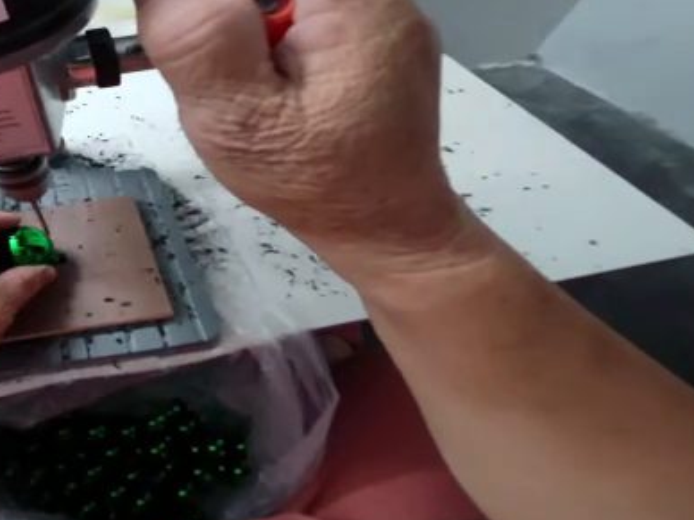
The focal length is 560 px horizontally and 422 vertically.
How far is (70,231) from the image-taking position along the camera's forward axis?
34.1 centimetres

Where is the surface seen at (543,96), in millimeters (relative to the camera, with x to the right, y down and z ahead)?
(463, -540, 1661)

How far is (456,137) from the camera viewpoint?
1.657ft

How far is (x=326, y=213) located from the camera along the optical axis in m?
0.15

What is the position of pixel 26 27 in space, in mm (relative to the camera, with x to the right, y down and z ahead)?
(-66, -69, 105)

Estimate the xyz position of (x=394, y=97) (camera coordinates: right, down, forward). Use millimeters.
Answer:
(12, -46, 133)

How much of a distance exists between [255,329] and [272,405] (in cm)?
7.7

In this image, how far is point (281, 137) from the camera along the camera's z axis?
0.13 meters

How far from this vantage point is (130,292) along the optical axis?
328mm

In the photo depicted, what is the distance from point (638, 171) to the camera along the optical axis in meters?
1.56

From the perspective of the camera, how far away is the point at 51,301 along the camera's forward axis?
1.021 ft

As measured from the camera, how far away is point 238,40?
0.365 feet

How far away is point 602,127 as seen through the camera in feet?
5.27
